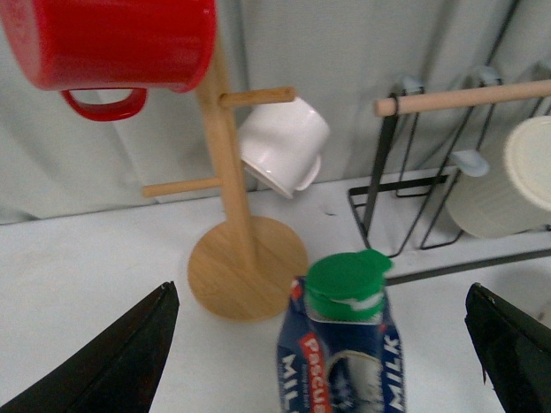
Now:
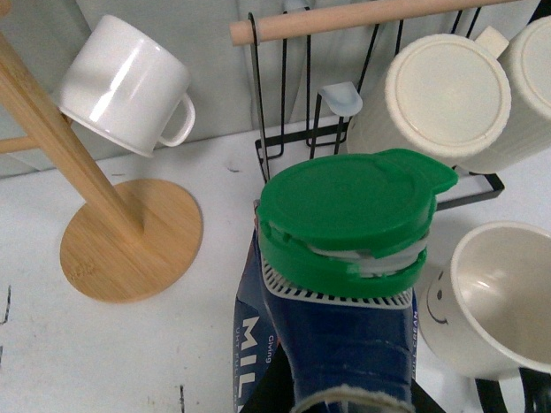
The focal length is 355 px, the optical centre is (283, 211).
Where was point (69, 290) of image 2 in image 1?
[194, 308]
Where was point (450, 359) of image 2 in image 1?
hidden
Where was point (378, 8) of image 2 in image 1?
[491, 93]
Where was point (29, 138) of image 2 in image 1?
[218, 178]
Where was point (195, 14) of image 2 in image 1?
[333, 88]
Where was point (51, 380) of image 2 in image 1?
[185, 385]
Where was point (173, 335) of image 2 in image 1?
hidden
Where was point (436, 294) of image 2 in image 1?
hidden
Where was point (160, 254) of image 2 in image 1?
[275, 282]
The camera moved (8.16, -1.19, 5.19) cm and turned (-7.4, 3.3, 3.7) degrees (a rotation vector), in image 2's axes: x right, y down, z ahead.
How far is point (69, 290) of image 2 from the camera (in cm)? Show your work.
Same point in image 1: (194, 308)
Lens distortion: small
Without the rotation = (194, 308) rotated by (7.4, -3.3, -3.7) degrees = (180, 267)
Disparity in x = 180 - 69 = 111 px
Pixels from centre = 180 - 283 = -103 px
Depth = (focal length * move right - pixels from centre * move ahead) / disparity = (355 * 8.16 - (-103) * 5.19) / 111 = (2896.8 - (-534.57)) / 111 = 3431.37 / 111 = 30.9 cm
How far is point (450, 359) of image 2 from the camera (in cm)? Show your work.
Same point in image 1: hidden, so can't triangulate
Depth by eye ~ 25.1 cm
